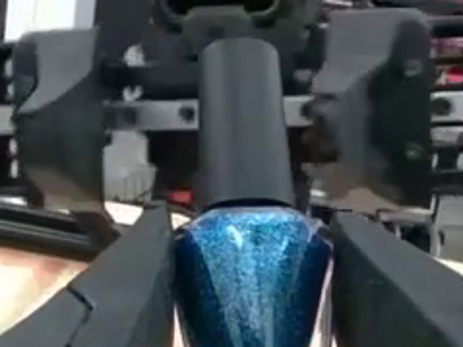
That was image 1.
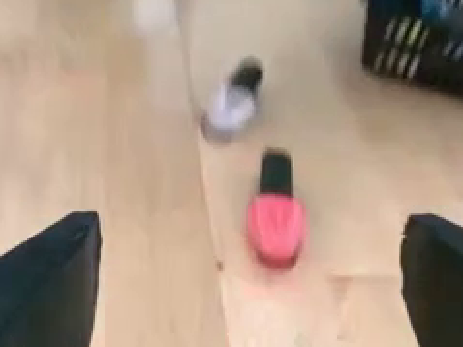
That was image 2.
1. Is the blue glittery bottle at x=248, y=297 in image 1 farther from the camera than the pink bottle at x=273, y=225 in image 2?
no
